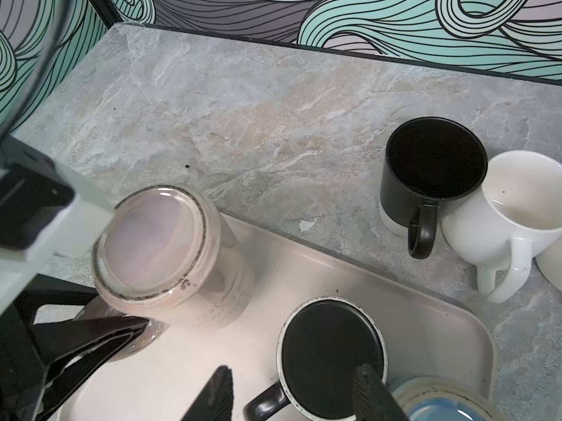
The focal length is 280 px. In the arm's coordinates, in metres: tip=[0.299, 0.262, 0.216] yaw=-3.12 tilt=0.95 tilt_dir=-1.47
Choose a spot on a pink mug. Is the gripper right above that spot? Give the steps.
Pink mug: at (169, 254)
Spot straight below the gripper: (307, 381)
Gap right in the image ≈ -0.081 m
Gap up in the image ≈ 0.065 m
Image right, in the arm's axes = (cos(yaw), sin(yaw)) = (cos(-3.12), sin(-3.12)) = (-1.000, -0.022)
Image up, in the arm's axes = (-sin(yaw), cos(yaw)) = (0.022, -1.000)
Move = gap right × image right + gap up × image up = -0.081 × (-1.000, -0.022) + 0.065 × (0.022, -1.000) = (0.082, -0.063) m
Target = tip + move = (0.299, 0.262) + (0.082, -0.063) = (0.381, 0.199) m
Distance to move = √(0.082² + (-0.063)²) = 0.103 m
Lined up (within 0.02 m)? 0.103 ≥ 0.02, so no
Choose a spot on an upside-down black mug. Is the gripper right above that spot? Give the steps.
Upside-down black mug: at (330, 355)
Spot straight below the gripper: (307, 381)
Gap right in the image ≈ 0.017 m
Gap up in the image ≈ 0.016 m
Image right, in the arm's axes = (cos(yaw), sin(yaw)) = (cos(-3.12), sin(-3.12)) = (-1.000, -0.022)
Image up, in the arm's axes = (-sin(yaw), cos(yaw)) = (0.022, -1.000)
Move = gap right × image right + gap up × image up = 0.017 × (-1.000, -0.022) + 0.016 × (0.022, -1.000) = (-0.017, -0.016) m
Target = tip + move = (0.299, 0.262) + (-0.017, -0.016) = (0.282, 0.246) m
Distance to move = √((-0.017)² + (-0.016)²) = 0.023 m
Lined up (within 0.02 m)? 0.023 ≥ 0.02, so no
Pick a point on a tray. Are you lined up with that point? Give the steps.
Tray: at (432, 321)
Spot straight below the gripper: (307, 381)
Gap right in the image ≈ 0.129 m
Gap up in the image ≈ 0.053 m
Image right, in the arm's axes = (cos(yaw), sin(yaw)) = (cos(-3.12), sin(-3.12)) = (-1.000, -0.022)
Image up, in the arm's axes = (-sin(yaw), cos(yaw)) = (0.022, -1.000)
Move = gap right × image right + gap up × image up = 0.129 × (-1.000, -0.022) + 0.053 × (0.022, -1.000) = (-0.128, -0.056) m
Target = tip + move = (0.299, 0.262) + (-0.128, -0.056) = (0.171, 0.206) m
Distance to move = √((-0.128)² + (-0.056)²) = 0.140 m
Lined up (within 0.02 m)? 0.140 ≥ 0.02, so no
